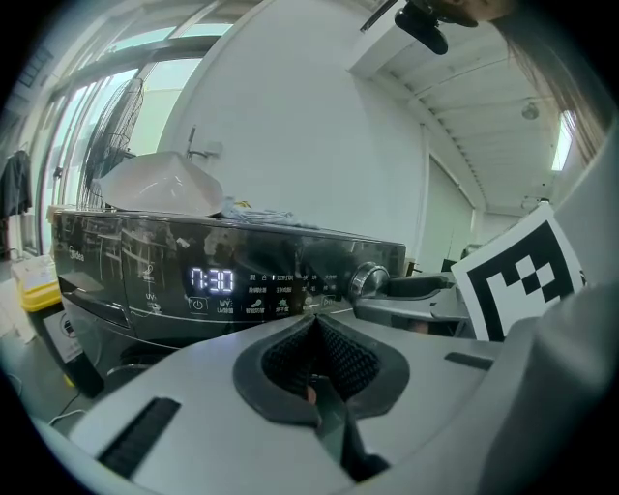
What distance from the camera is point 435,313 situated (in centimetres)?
7.5

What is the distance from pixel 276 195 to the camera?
82.3 centimetres

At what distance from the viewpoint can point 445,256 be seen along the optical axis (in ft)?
7.613

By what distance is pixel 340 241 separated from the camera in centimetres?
16.1

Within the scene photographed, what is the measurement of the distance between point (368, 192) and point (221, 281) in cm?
119.3

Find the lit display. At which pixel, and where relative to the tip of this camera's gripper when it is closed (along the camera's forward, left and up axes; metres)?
[211,281], offset (0.001, 0.095, 0.022)

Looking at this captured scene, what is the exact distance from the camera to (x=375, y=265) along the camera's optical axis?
174 millimetres

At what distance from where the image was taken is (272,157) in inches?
30.22

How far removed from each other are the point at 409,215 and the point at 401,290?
155.8cm

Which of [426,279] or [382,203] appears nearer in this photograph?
[426,279]

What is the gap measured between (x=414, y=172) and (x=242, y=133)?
5.450 ft

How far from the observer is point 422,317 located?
83 millimetres

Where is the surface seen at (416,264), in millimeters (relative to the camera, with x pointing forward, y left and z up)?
(1545, -1262, -231)

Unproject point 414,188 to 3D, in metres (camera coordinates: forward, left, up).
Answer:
(1.349, -1.119, 0.627)

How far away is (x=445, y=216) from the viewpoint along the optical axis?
6.711 feet

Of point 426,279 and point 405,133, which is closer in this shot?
point 426,279

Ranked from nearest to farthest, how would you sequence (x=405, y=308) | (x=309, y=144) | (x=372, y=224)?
(x=405, y=308) → (x=309, y=144) → (x=372, y=224)

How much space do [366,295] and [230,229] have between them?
0.159 metres
